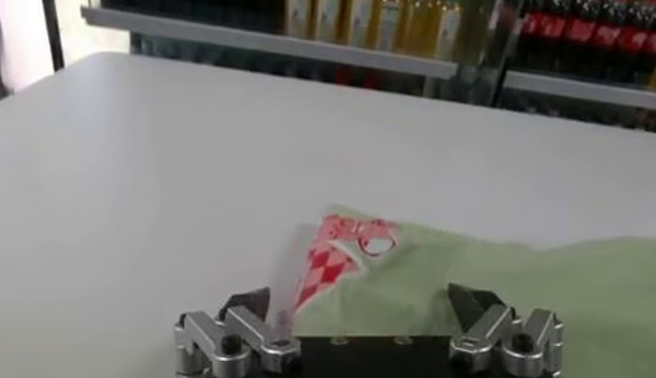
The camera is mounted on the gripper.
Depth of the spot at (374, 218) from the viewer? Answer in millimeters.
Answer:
about 325 mm
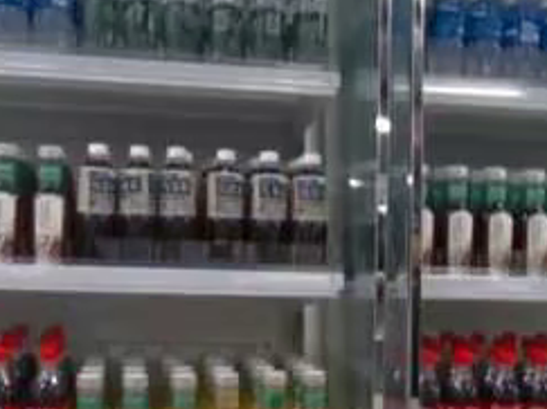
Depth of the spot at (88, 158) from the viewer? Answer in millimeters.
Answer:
about 1205 mm
